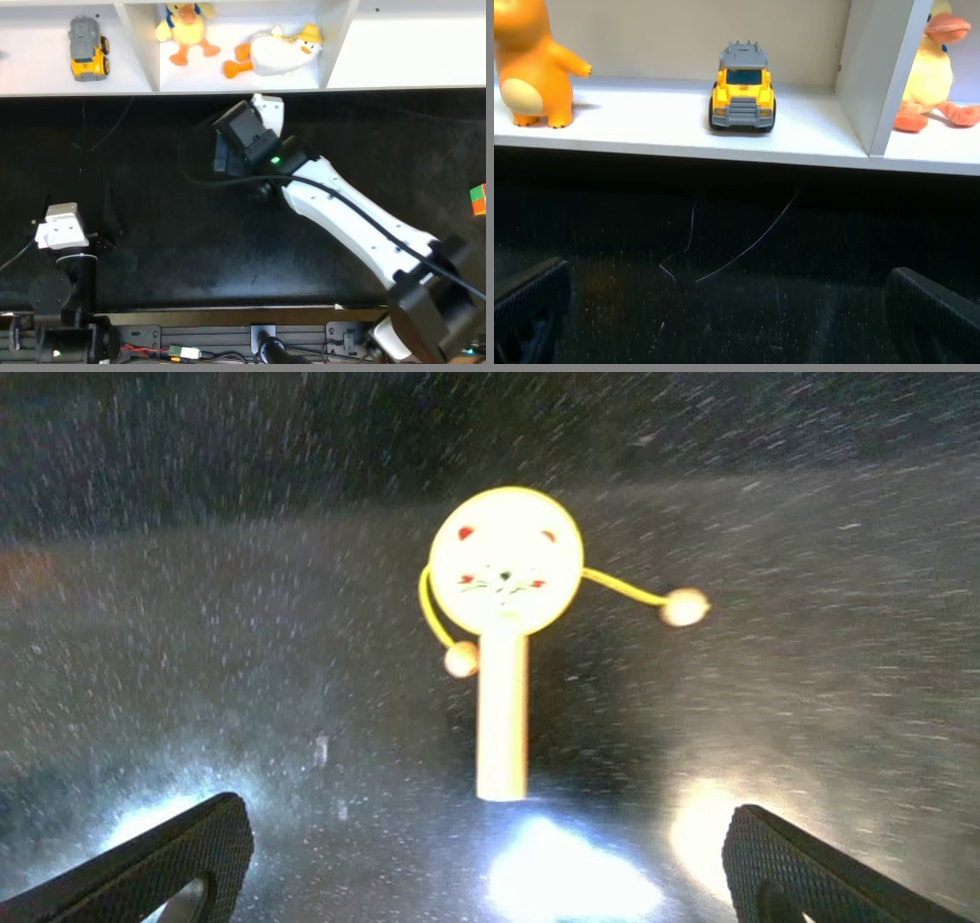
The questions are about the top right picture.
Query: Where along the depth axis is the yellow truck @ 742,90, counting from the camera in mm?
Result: 292 millimeters.
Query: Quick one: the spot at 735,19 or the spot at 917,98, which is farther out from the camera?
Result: The spot at 735,19.
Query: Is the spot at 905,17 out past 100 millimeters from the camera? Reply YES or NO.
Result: YES.
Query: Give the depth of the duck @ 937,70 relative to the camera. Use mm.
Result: 337 millimeters.
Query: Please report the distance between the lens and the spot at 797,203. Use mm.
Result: 386 millimeters.
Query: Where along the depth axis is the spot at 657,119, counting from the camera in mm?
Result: 342 millimeters.
